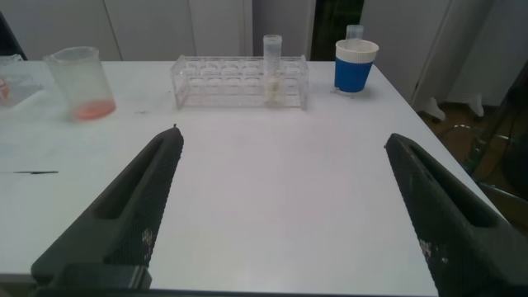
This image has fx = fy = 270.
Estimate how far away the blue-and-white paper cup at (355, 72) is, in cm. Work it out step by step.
Physical size ≈ 9.7 cm
Opposite edges: (355, 91), (357, 39)
Size in the image = √((357 − 355)² + (91 − 39)²) = 52 px
Distance = focal length × physical size / size in the image = 270 × 9.7 / 52 = 50.4 cm
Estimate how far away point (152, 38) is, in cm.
133.7
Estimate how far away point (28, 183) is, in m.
0.345
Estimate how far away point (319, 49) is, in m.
2.540
